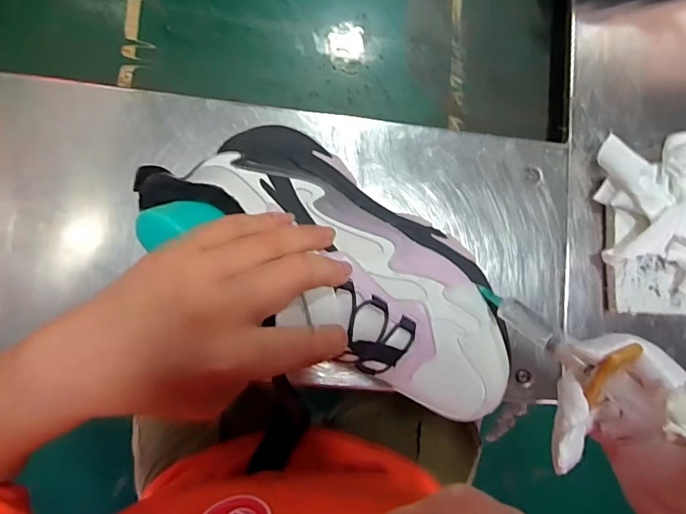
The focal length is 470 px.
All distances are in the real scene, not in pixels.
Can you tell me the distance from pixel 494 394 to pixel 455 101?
0.286m

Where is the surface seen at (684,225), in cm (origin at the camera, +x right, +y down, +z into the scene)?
(29.4, -2.8, 40.4)

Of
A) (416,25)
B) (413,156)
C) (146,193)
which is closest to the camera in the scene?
(146,193)

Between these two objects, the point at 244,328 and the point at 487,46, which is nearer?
the point at 244,328

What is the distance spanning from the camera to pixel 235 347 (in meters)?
0.215

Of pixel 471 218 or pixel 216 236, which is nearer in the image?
pixel 216 236

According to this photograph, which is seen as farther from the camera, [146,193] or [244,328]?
[146,193]

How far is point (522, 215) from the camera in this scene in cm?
42.6

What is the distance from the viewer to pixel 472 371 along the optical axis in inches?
12.54

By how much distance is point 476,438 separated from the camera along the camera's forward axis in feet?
2.041

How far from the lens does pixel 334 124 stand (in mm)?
413

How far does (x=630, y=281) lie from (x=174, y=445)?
487mm

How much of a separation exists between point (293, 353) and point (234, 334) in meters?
0.029

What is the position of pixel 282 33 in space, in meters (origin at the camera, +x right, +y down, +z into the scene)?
(-0.058, -0.215, 0.450)

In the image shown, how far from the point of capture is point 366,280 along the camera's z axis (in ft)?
0.956

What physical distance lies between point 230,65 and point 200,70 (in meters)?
0.029

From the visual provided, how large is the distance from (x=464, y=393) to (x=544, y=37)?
1.244ft

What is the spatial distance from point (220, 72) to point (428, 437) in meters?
0.449

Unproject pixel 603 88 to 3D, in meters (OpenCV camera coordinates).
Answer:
(0.248, -0.161, 0.447)

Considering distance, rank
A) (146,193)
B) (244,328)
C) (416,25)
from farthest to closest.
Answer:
1. (416,25)
2. (146,193)
3. (244,328)

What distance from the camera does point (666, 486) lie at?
0.271 m

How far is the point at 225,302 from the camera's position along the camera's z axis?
21.6 cm

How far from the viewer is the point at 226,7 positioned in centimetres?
44.5
